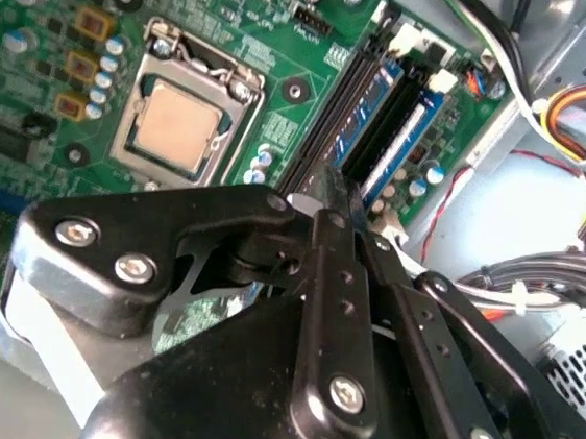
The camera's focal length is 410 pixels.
Prompt: please estimate depth for the spot at pixel (543, 359)
A. 416 millimeters
B. 265 millimeters
Response: B. 265 millimeters

Prompt: How far would I have to move to get from the spot at pixel (397, 431) to the blue label at (401, 148) in a straight line?
A. 32 millimeters
B. 61 millimeters
C. 119 millimeters
D. 16 millimeters
Response: C. 119 millimeters

Prompt: Need depth of the spot at pixel (397, 431) from the camera.
A. 72 millimeters
B. 125 millimeters
Response: A. 72 millimeters

Prompt: What's the as-the-crow-flies distance from the spot at pixel (161, 57) to the spot at pixel (381, 437)?
A. 77 millimeters
B. 38 millimeters
C. 156 millimeters
Response: C. 156 millimeters

Prompt: If you measured straight from the spot at pixel (543, 359) to the spot at pixel (29, 159) with a ruler, what would you get?
A. 319 millimeters
B. 522 millimeters
Response: A. 319 millimeters

Prompt: Find which of the spot at pixel (277, 305) and the blue label at (401, 148) lies farther from the camera.
A. the blue label at (401, 148)
B. the spot at pixel (277, 305)
Response: A. the blue label at (401, 148)

Prompt: Is the spot at pixel (564, 253) farther from the camera than the spot at pixel (381, 437)?
A. Yes
B. No
Response: A. Yes

